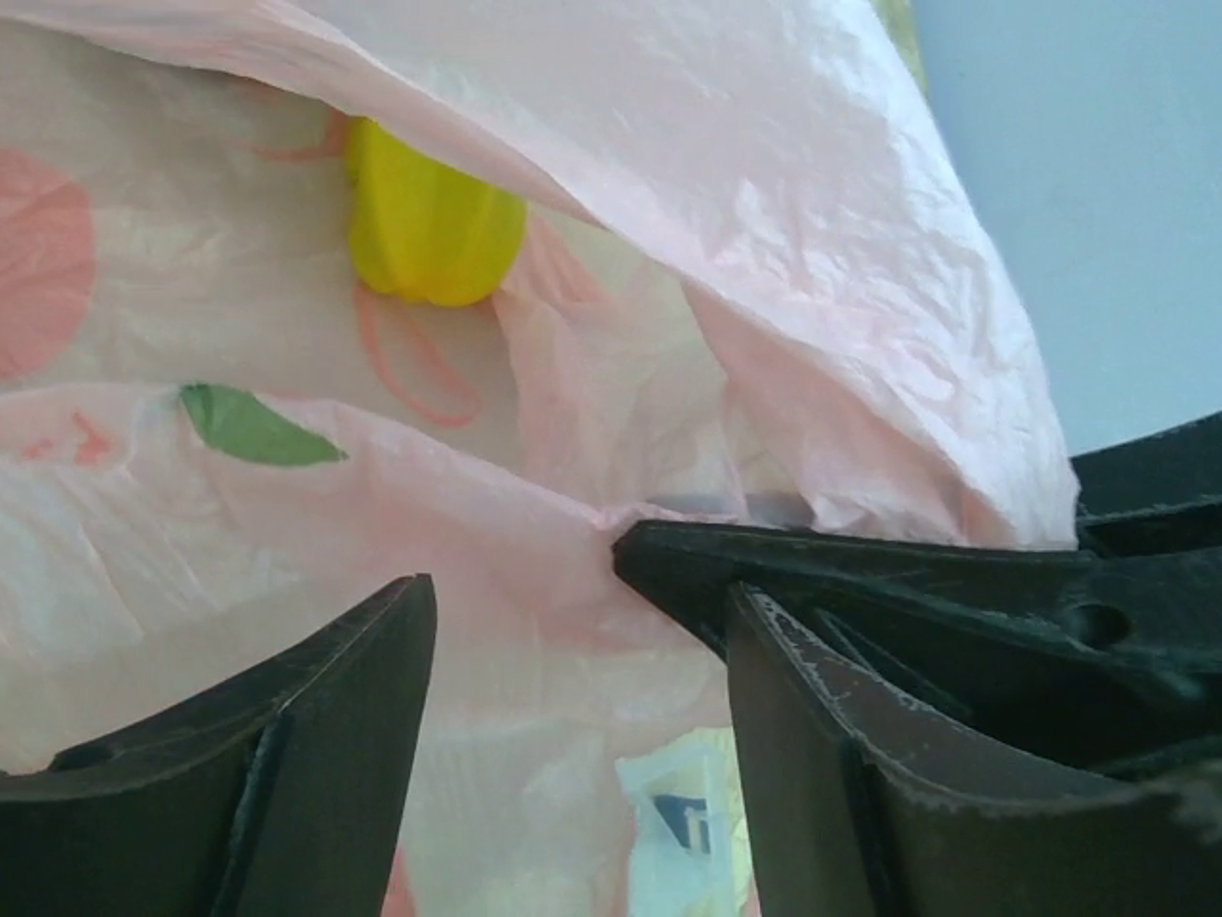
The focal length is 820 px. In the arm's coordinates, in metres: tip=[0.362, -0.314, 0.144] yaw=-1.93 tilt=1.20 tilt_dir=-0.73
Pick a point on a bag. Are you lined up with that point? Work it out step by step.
Bag: at (149, 440)
Where the gripper would land if lowered vertically: (306, 613)
Error right in the picture ~ -0.045 m
Error up in the picture ~ 0.042 m
Picture right, in the arm's axes = (cos(yaw), sin(yaw)) = (cos(-1.93), sin(-1.93)) = (-0.352, -0.936)
Picture up, in the arm's axes = (-sin(yaw), cos(yaw)) = (0.936, -0.352)
Move = error right * picture right + error up * picture up = -0.045 * (-0.352, -0.936) + 0.042 * (0.936, -0.352) = (0.055, 0.027) m
New position = tip + move = (0.362, -0.314) + (0.055, 0.027) = (0.417, -0.287) m
Length of the move = sqrt(0.055**2 + 0.027**2) = 0.061 m
Lined up (within 0.02 m)? 0.061 >= 0.02, so no
